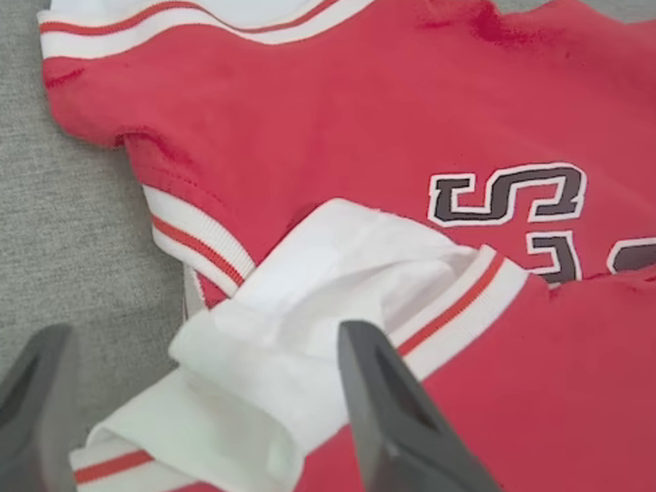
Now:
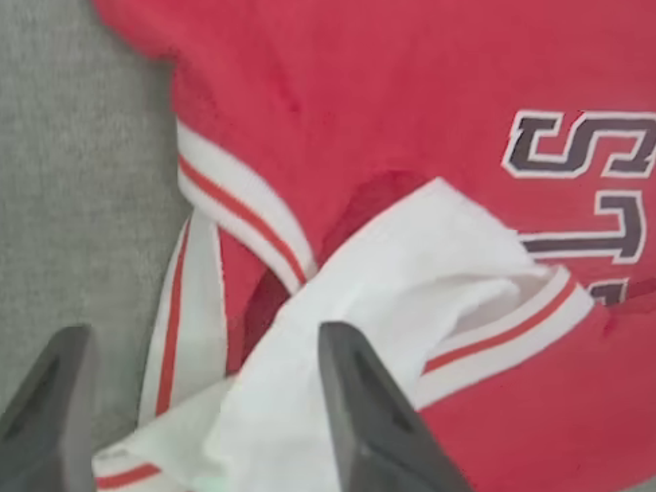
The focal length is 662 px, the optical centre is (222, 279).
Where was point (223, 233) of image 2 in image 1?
moved
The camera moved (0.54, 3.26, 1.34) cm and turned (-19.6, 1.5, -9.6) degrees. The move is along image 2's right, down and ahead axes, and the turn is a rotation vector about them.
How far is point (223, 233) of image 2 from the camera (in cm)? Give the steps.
Match in image 1: it moved, so can't triangulate
Depth ≈ 17.1 cm
